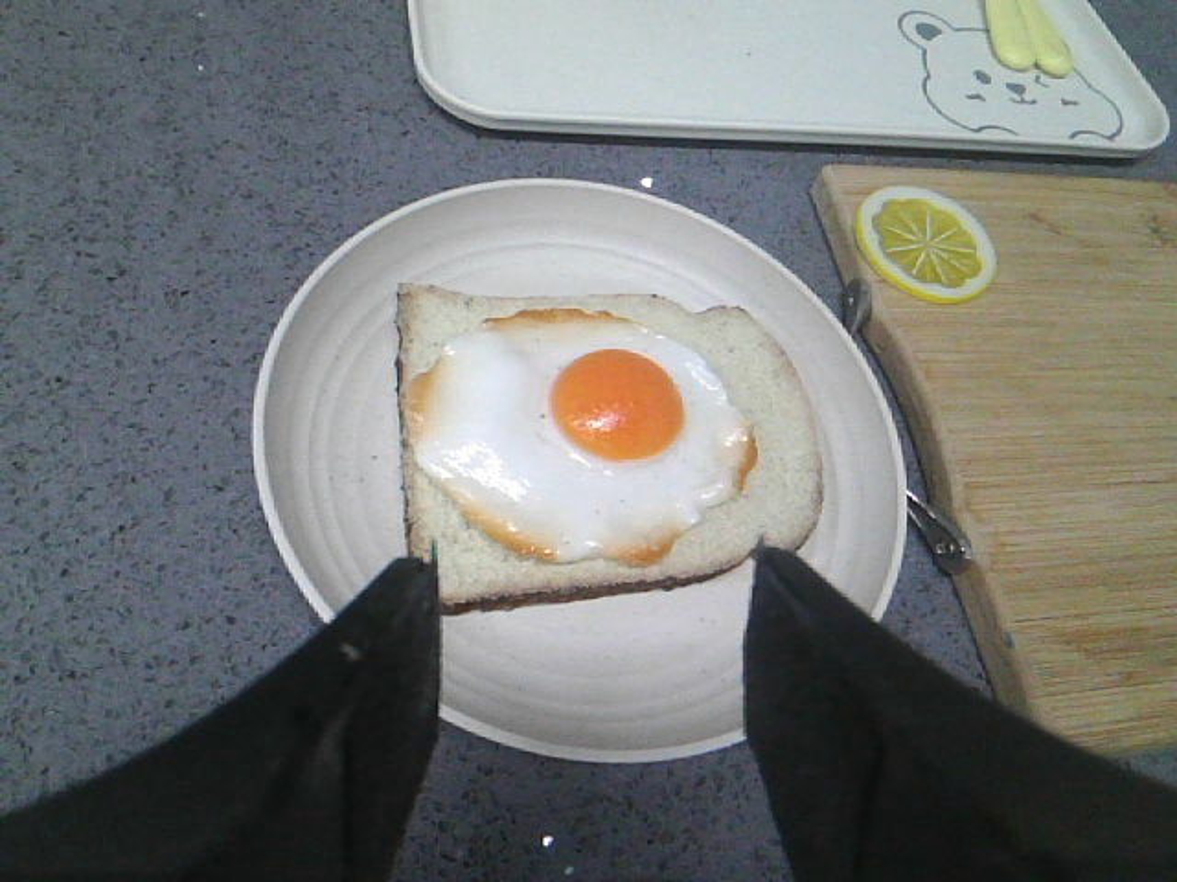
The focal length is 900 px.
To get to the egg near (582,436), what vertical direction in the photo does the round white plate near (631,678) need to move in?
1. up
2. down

1

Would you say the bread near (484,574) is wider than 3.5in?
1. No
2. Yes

2

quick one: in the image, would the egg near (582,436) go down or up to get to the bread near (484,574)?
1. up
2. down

2

